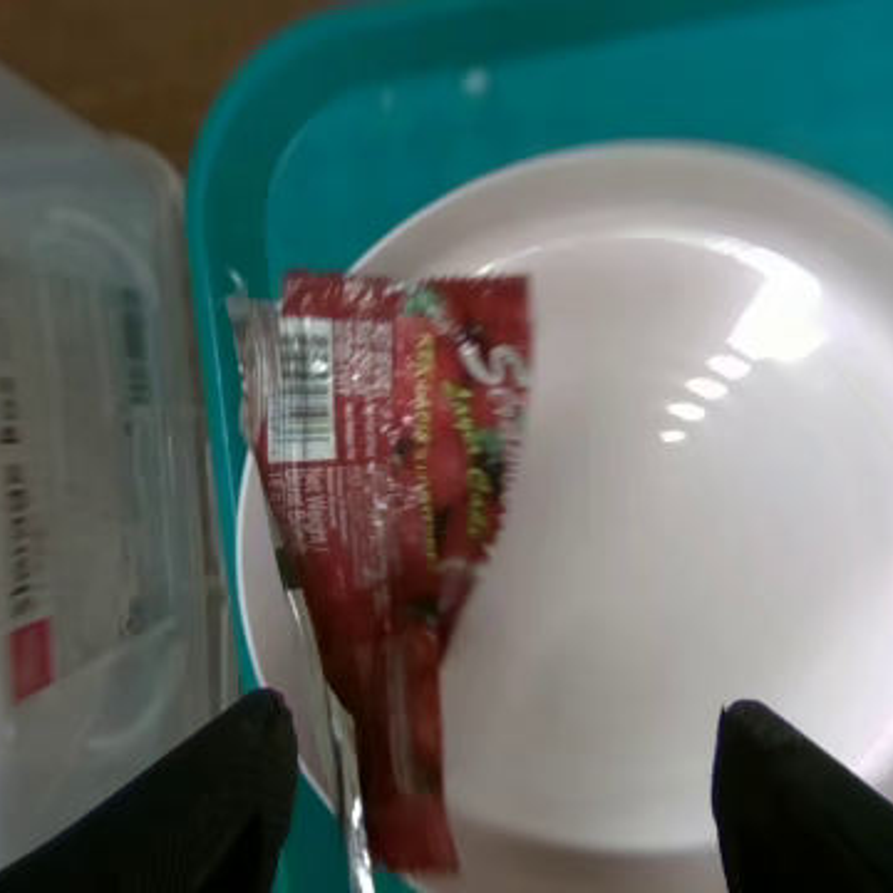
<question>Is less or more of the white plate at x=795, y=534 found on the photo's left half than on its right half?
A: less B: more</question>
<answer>A</answer>
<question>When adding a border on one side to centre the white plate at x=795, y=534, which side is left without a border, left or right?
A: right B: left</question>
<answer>B</answer>
